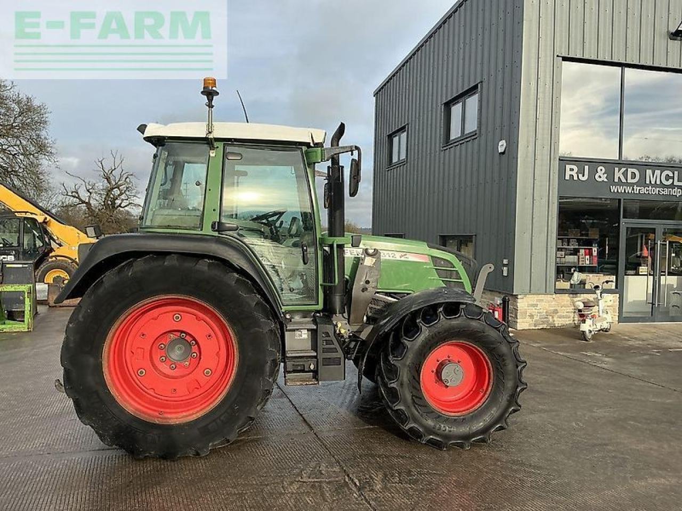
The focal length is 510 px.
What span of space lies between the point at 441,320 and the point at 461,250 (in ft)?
25.5

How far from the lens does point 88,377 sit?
3.54 meters

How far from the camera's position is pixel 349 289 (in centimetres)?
446

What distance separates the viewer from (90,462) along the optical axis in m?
3.64

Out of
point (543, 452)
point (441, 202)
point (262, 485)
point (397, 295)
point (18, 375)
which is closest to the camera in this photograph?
point (262, 485)

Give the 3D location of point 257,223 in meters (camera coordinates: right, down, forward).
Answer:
(-0.67, -0.26, 4.06)

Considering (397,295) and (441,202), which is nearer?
(397,295)

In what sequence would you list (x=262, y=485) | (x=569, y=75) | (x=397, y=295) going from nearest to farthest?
(x=262, y=485)
(x=397, y=295)
(x=569, y=75)

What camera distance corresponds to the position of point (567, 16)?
30.5ft

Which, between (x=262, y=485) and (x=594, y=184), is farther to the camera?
(x=594, y=184)

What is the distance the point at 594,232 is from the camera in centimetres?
1002

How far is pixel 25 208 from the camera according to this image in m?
13.6

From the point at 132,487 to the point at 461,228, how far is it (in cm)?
916

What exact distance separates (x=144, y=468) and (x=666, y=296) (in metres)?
10.7

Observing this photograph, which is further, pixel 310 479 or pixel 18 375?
pixel 18 375

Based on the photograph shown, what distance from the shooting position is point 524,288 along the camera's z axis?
30.7ft

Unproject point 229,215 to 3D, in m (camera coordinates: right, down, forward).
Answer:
(-0.88, -0.32, 4.00)

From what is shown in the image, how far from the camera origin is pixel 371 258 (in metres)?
4.38

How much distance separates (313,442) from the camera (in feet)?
13.4

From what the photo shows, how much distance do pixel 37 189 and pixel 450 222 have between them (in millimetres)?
20440

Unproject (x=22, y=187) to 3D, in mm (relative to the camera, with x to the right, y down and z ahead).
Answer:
(-14560, -3107, 23234)

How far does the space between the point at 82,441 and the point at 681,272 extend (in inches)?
445

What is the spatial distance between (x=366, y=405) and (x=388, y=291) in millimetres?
1173
